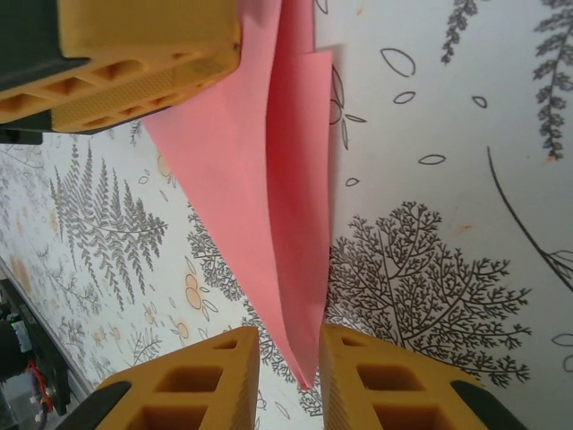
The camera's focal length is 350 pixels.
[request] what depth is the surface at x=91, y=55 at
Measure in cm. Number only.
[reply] 6.5
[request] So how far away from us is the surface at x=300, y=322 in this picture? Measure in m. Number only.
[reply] 0.109
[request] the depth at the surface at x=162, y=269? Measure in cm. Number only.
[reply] 17.1
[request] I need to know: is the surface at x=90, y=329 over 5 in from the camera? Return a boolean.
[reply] True
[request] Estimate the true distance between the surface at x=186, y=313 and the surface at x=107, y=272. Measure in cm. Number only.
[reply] 8.6
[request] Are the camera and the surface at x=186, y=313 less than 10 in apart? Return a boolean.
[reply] True
